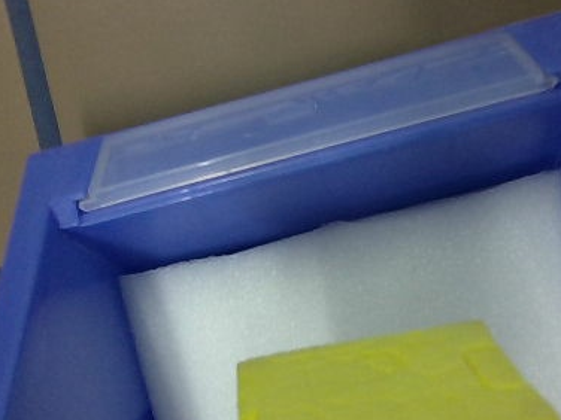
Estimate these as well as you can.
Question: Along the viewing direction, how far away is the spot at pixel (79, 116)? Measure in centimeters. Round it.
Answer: 33 centimeters

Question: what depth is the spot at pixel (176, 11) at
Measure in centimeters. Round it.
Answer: 32 centimeters

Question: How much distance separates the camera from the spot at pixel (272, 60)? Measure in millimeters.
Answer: 320 millimeters

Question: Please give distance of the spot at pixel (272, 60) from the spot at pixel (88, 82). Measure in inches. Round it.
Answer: 3 inches

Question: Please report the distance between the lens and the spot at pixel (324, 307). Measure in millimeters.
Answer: 280 millimeters

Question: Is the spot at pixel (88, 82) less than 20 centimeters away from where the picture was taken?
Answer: no

